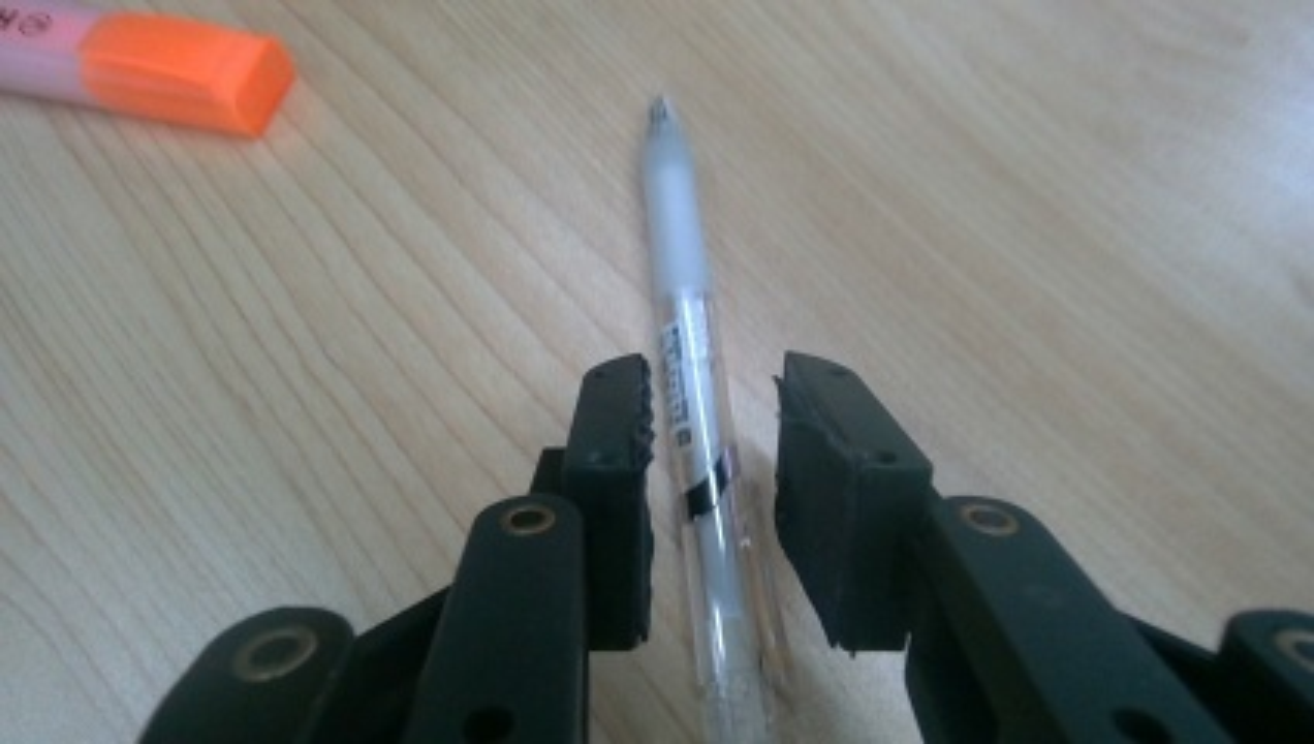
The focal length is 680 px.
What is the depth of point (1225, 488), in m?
0.12
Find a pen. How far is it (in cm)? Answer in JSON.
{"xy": [726, 652], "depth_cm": 10.7}
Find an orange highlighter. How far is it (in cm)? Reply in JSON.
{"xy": [181, 69], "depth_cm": 15.0}
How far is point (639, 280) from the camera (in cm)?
14.2
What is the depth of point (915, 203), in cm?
14.7
